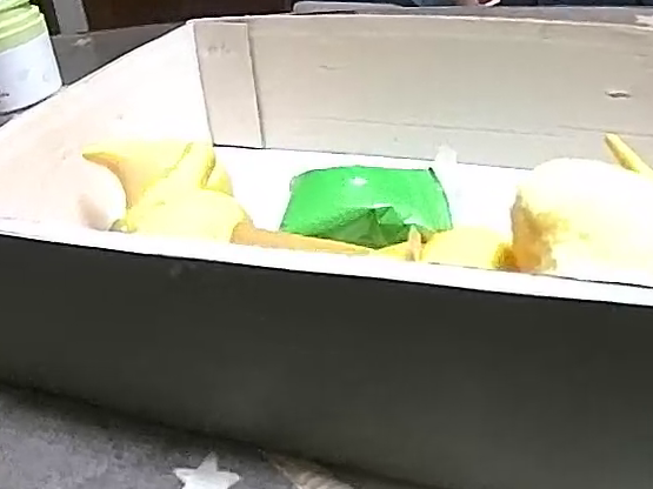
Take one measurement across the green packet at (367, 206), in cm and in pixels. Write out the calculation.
Physical span ≈ 5.8 cm
Edges: (287, 202), (450, 211)
Apparent span = √((450 - 287)² + (211 - 202)²) = 163 px
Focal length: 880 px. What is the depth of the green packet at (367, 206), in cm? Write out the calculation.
Depth = focal length · physical span / apparent span = 880 · 5.8 / 163 = 31.3 cm
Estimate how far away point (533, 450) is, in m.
0.207
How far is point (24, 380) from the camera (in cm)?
28.6
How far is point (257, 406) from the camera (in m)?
0.237
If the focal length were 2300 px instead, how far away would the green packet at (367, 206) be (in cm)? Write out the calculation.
Depth = focal length · physical span / apparent span = 2300 · 5.8 / 163 = 81.8 cm
